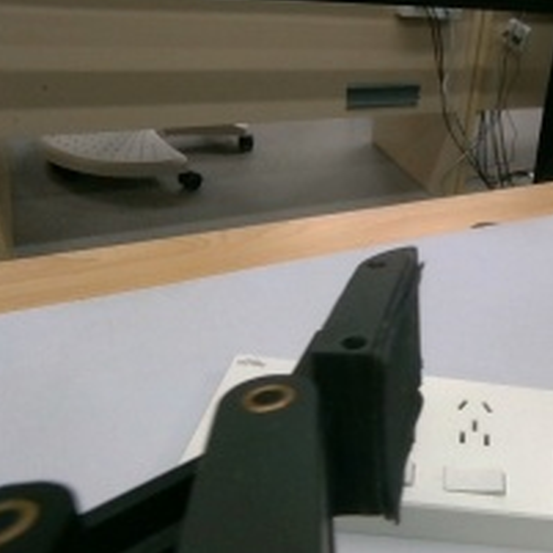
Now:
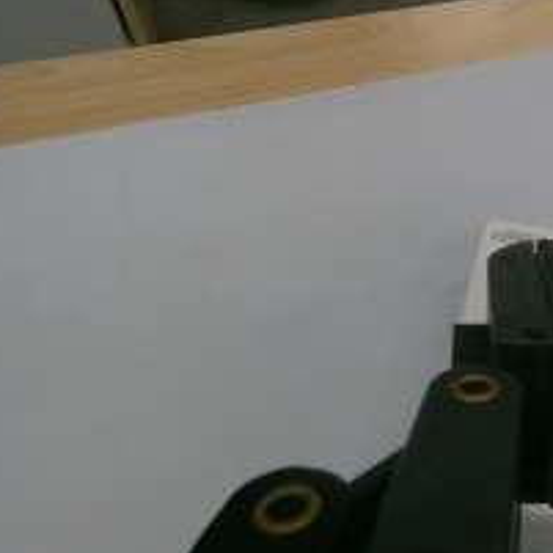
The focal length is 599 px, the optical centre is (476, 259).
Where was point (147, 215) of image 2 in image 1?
[23, 367]
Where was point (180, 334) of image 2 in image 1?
[41, 432]
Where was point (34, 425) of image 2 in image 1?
out of view
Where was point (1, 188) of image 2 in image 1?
out of view
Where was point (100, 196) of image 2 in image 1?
out of view
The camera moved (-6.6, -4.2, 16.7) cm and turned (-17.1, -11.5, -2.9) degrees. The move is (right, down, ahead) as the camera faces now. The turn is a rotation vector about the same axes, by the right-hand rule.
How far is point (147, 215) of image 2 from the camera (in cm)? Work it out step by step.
Match in image 1: (23, 367)
Lens distortion: too large to triangulate
Depth by eye ≈ 21.1 cm
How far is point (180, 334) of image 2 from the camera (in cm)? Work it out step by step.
Match in image 1: (41, 432)
Lens distortion: too large to triangulate
Depth by eye ≈ 18.1 cm
